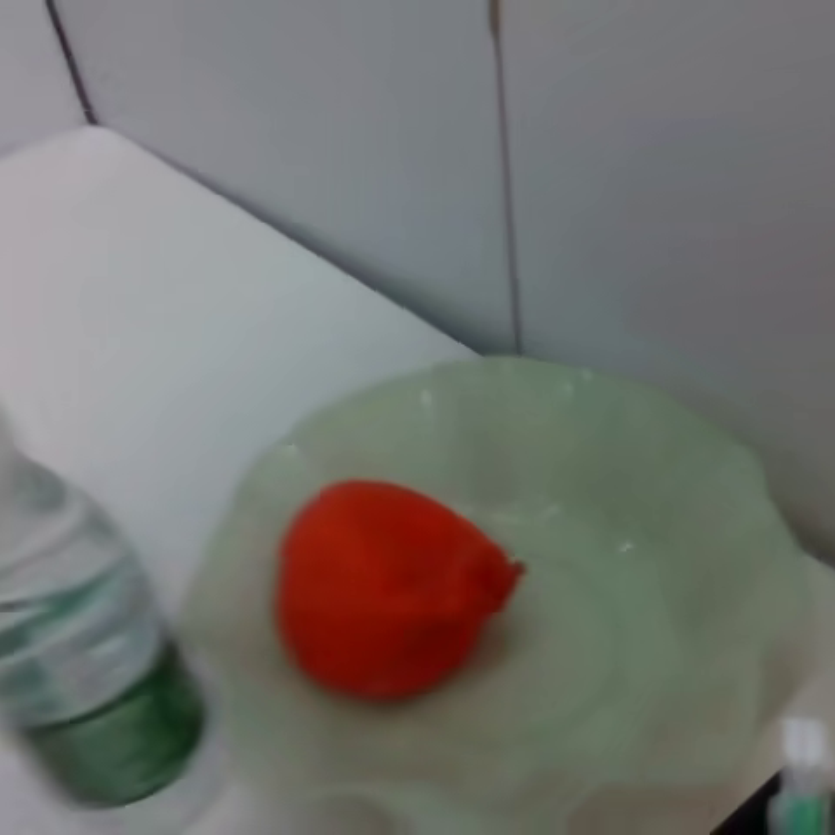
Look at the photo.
Is it the pale green fruit plate or the bottle that's farther from the camera?
A. the pale green fruit plate
B. the bottle
Answer: A
Can the hand, opened 5.9 in, get around the red-orange orange?
A. No
B. Yes
Answer: B
So which is further, the red-orange orange or the green-and-white glue stick?
A. the red-orange orange
B. the green-and-white glue stick
Answer: A
